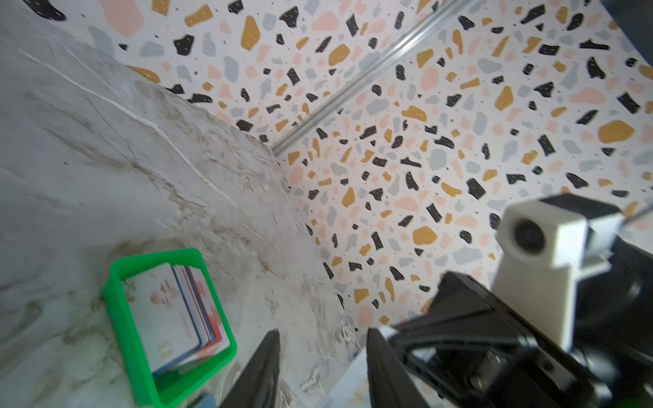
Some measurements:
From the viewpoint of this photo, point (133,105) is thirty-six centimetres away.
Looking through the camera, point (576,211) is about twelve centimetres away.
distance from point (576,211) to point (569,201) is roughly one centimetre
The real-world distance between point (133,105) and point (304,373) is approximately fifty centimetres.
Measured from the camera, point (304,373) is forty centimetres away.
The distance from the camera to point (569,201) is thirteen centimetres.
